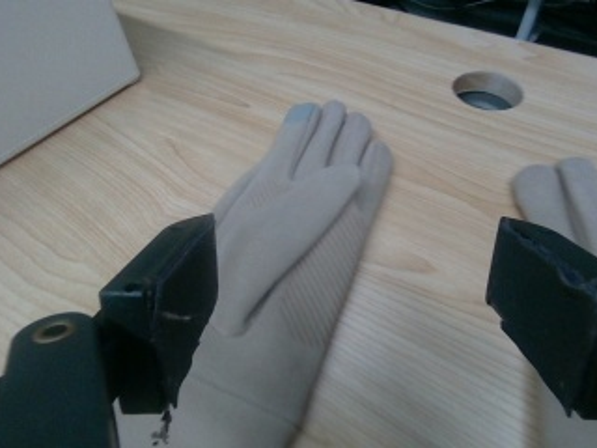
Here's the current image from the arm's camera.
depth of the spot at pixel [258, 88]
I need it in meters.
0.305 meters.
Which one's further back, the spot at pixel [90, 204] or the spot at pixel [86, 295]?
The spot at pixel [90, 204].
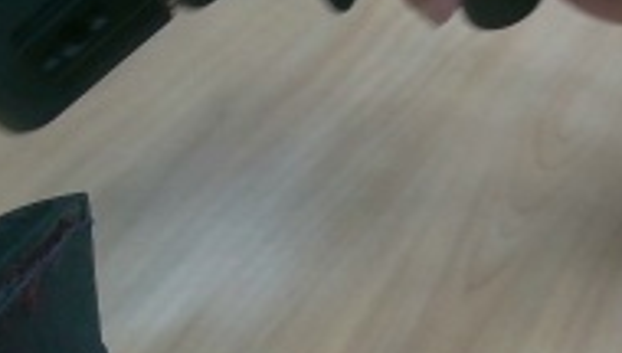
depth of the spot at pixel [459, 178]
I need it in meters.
0.304 meters.
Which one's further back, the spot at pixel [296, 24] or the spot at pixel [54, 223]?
The spot at pixel [296, 24].
